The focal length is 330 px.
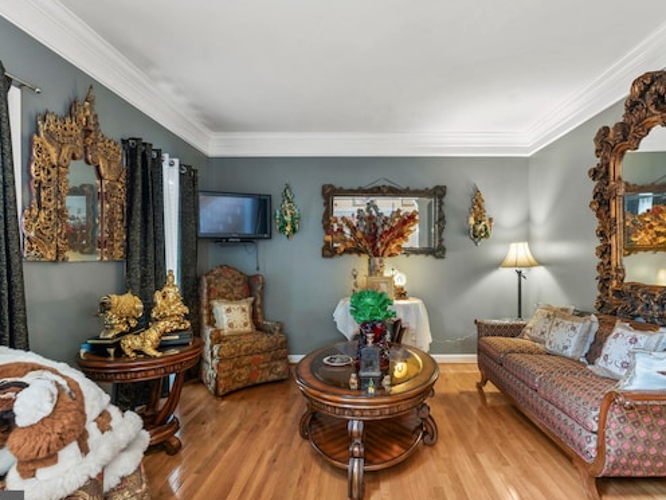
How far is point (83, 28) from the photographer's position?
7.42 feet

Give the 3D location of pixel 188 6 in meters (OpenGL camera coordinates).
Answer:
(-0.82, 1.41, -2.02)

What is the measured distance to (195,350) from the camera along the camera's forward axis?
2.31 meters

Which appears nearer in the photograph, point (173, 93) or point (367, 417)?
point (367, 417)

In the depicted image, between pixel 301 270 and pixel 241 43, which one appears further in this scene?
pixel 301 270

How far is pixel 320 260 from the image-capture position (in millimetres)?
4159

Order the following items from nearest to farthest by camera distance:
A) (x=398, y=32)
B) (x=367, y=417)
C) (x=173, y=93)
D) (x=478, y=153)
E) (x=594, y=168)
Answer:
(x=367, y=417)
(x=398, y=32)
(x=594, y=168)
(x=173, y=93)
(x=478, y=153)

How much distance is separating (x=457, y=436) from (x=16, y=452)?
2348 millimetres

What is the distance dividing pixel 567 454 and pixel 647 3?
280cm

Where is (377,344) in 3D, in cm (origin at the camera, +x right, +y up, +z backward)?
(30, -61, -211)

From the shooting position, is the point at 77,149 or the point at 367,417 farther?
the point at 77,149

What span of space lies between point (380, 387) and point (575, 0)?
8.15 ft

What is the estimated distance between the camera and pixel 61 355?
2.26m

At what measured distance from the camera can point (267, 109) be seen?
11.3ft

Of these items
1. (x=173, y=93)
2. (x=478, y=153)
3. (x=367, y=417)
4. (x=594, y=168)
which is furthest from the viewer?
(x=478, y=153)

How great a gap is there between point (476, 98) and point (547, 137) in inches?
44.6

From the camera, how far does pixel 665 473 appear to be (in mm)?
1526

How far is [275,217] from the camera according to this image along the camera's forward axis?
4.20 metres

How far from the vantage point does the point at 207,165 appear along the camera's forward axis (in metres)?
4.28

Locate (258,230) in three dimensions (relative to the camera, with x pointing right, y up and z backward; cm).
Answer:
(-86, 23, -410)

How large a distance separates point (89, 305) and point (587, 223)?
13.5 feet

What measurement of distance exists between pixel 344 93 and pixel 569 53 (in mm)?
1782

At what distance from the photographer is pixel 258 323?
3.78 meters
